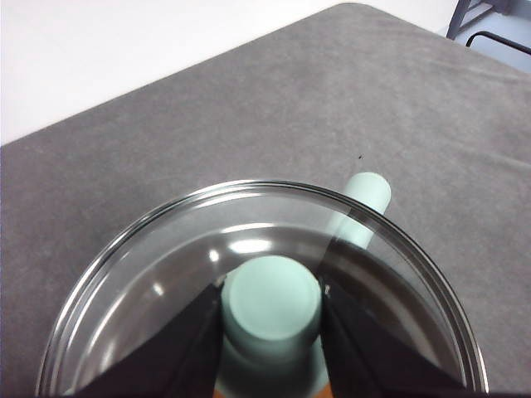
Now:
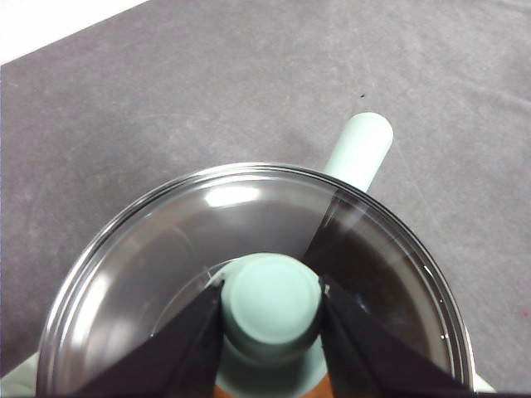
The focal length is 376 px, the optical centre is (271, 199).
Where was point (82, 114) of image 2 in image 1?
[101, 177]
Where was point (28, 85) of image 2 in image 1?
[53, 151]
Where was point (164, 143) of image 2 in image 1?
hidden
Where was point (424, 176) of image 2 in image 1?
[423, 230]
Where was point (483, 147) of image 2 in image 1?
[477, 202]
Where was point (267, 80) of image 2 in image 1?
[272, 144]
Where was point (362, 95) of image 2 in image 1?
[360, 157]
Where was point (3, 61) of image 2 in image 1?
[30, 130]
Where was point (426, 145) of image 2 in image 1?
[423, 201]
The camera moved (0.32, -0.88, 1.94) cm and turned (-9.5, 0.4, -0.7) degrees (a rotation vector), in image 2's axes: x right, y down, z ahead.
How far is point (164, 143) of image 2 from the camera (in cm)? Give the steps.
In image 1: hidden, so can't triangulate
Estimated depth: about 36.6 cm
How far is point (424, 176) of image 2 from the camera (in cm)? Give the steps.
In image 1: (423, 230)
Lens distortion: small
Corrected for the turn = (423, 230) rotated by (9.5, -0.4, 0.7) degrees = (420, 169)
Shift in y = 169 - 176 = -7 px, too small to triangulate
Estimated depth: about 37.2 cm
